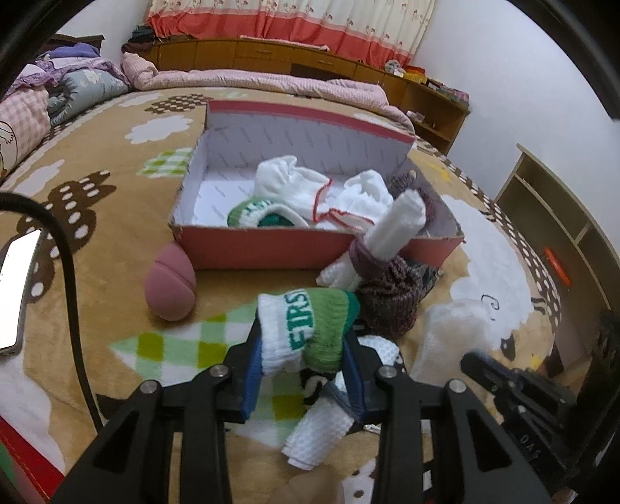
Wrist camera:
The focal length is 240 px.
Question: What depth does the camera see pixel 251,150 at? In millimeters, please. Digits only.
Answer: 267

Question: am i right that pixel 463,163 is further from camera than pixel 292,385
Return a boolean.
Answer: True

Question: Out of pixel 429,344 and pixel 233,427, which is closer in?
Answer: pixel 233,427

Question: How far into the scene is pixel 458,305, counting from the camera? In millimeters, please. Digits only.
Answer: 157

